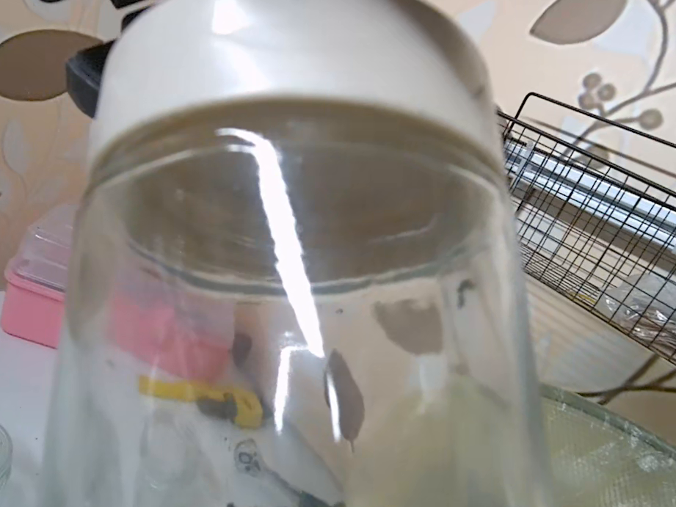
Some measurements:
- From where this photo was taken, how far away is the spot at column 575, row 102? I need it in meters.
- It's about 0.548 meters away.
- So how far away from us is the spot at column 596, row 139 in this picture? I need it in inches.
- Somewhere near 21.0 inches.
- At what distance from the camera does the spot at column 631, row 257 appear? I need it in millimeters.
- The camera is 491 millimeters from the spot at column 631, row 257.
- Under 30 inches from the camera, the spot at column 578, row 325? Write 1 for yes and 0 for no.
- 1
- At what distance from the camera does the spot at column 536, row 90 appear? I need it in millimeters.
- Maybe 570 millimeters.
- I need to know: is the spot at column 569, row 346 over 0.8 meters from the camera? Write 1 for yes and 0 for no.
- 0
